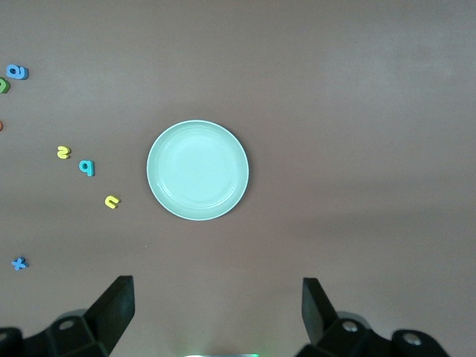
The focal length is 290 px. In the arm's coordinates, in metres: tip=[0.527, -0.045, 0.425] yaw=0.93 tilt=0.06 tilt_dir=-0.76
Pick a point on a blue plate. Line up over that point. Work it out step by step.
Blue plate: at (197, 163)
Going straight down, the gripper lands at: (233, 173)
Error right in the picture ~ -0.073 m
Error up in the picture ~ 0.021 m
Picture right, in the arm's axes = (cos(yaw), sin(yaw)) = (cos(0.93), sin(0.93)) = (0.598, 0.802)
Picture up, in the arm's axes = (-sin(yaw), cos(yaw)) = (-0.802, 0.598)
Move = error right * picture right + error up * picture up = -0.073 * (0.598, 0.802) + 0.021 * (-0.802, 0.598) = (-0.060, -0.046) m
New position = tip + move = (0.527, -0.045) + (-0.060, -0.046) = (0.467, -0.091) m
Distance to move = sqrt((-0.060)**2 + (-0.046)**2) = 0.076 m
Lined up before moving (within 0.02 m)? 0.076 >= 0.02, so no
